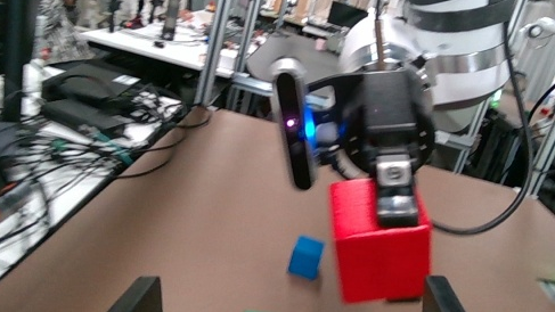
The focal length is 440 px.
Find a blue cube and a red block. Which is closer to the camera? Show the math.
Blue cube: at (308, 257), depth ≈ 75.6 cm
Red block: at (381, 246), depth ≈ 32.3 cm
Comparison: 32.3 < 75.6
Closer: red block
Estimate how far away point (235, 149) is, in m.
1.23
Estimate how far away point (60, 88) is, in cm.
111.2
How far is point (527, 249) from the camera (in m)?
1.14
